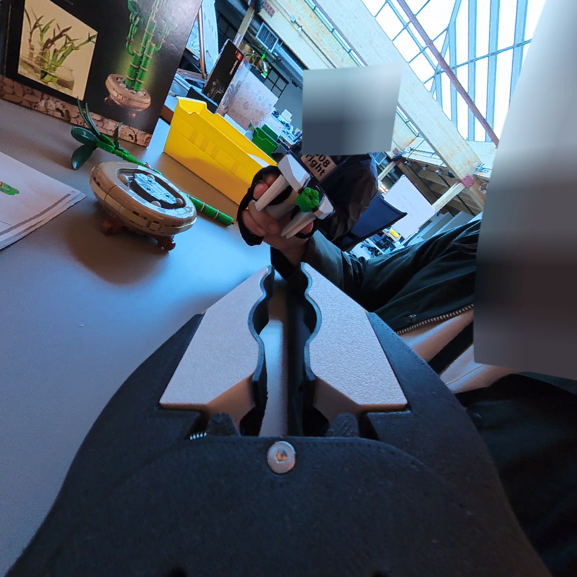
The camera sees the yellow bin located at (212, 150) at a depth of 49.1cm.
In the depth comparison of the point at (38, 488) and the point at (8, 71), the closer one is the point at (38, 488).
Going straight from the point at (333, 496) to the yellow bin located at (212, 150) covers 57.2cm.
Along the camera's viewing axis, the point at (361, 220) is 138.9cm out.
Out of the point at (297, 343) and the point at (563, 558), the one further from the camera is the point at (297, 343).
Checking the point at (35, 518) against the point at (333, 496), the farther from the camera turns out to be the point at (35, 518).
